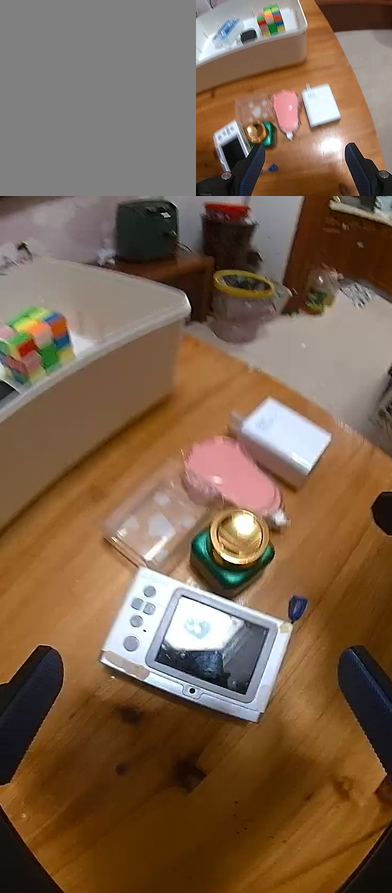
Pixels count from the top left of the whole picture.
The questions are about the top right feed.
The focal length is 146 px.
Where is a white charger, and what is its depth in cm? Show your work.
Pixel: (321, 104)
Edges: (304, 108), (334, 98)
Span in the image = √((334 - 304)² + (108 - 98)²) = 32 px
Physical span ≈ 4.4 cm
Distance = focal length · physical span / span in the image = 146 · 4.4 / 32 = 20.1 cm
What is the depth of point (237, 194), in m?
0.062
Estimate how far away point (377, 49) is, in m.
1.041
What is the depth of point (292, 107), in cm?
21.5
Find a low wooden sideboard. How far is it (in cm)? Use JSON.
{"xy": [355, 4], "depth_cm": 84.4}
